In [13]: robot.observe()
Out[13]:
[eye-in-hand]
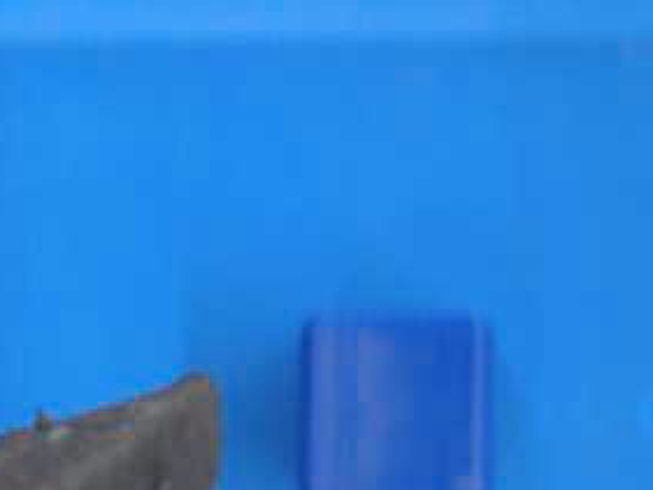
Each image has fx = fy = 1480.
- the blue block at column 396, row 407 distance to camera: 0.293 m
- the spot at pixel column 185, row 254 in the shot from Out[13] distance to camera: 0.346 m
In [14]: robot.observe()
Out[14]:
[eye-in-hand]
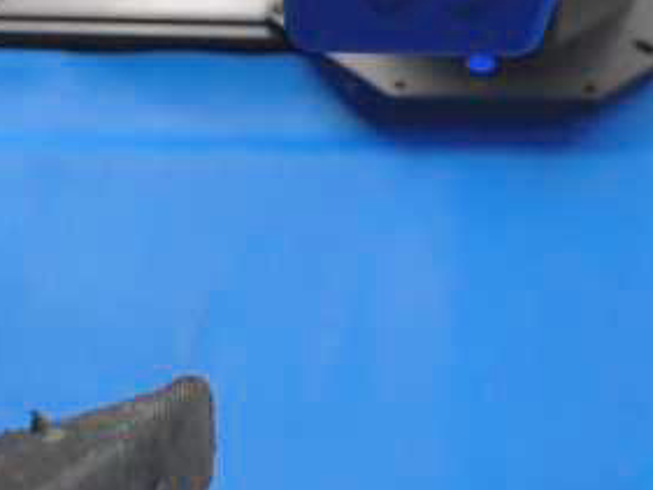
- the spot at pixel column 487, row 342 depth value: 0.539 m
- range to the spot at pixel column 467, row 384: 0.524 m
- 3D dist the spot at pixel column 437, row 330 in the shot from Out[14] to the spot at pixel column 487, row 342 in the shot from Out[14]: 0.019 m
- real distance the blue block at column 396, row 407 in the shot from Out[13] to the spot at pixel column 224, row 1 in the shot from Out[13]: 0.113 m
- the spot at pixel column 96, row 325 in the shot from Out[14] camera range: 0.555 m
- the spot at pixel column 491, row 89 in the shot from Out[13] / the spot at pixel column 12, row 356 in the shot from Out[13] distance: 0.126 m
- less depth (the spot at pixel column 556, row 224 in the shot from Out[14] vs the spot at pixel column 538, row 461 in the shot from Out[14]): The spot at pixel column 538, row 461 in the shot from Out[14]
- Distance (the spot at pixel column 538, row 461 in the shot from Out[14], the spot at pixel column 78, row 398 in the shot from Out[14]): 0.164 m
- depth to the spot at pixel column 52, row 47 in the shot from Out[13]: 0.354 m
